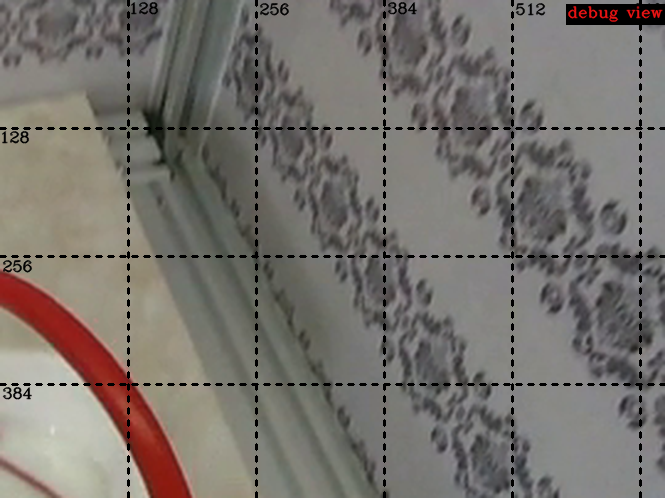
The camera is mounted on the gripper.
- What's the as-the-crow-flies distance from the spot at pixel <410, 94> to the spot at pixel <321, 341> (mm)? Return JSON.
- {"value_mm": 197}
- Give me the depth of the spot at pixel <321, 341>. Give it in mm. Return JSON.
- {"value_mm": 642}
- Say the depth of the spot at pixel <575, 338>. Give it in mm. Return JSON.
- {"value_mm": 445}
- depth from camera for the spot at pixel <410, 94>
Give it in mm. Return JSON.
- {"value_mm": 512}
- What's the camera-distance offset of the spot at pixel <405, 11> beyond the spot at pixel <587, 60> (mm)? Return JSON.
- {"value_mm": 96}
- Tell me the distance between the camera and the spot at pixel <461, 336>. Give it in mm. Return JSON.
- {"value_mm": 514}
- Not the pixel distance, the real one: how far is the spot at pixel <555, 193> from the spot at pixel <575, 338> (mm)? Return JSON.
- {"value_mm": 64}
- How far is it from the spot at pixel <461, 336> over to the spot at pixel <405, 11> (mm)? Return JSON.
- {"value_mm": 168}
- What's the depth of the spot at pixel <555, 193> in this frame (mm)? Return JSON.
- {"value_mm": 437}
